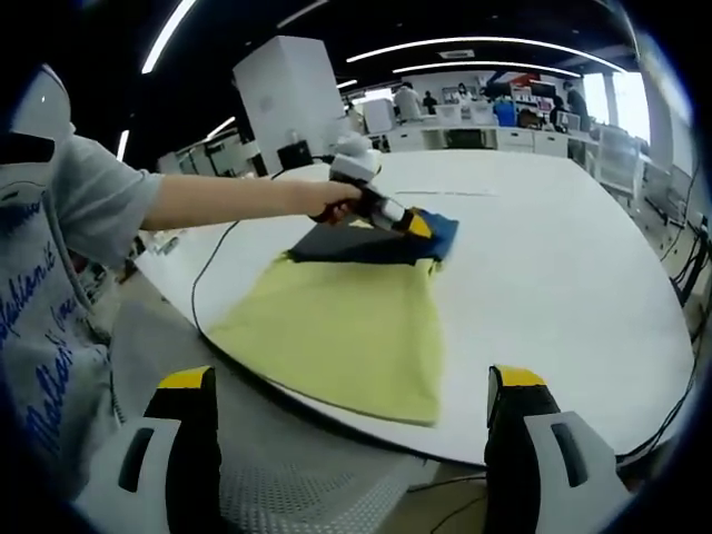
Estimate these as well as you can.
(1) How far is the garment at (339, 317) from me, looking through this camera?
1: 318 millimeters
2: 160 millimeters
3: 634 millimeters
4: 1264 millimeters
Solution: 1: 318 millimeters
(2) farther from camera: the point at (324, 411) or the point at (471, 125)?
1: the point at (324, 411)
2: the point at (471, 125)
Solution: 2: the point at (471, 125)
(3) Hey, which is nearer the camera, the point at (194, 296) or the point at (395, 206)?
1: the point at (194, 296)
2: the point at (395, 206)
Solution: 2: the point at (395, 206)
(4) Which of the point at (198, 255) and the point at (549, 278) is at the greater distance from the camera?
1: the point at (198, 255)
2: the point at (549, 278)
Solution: 1: the point at (198, 255)
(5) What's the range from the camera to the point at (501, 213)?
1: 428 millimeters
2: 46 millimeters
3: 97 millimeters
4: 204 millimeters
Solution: 1: 428 millimeters
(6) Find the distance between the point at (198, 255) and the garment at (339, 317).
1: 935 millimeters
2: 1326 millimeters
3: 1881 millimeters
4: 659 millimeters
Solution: 4: 659 millimeters
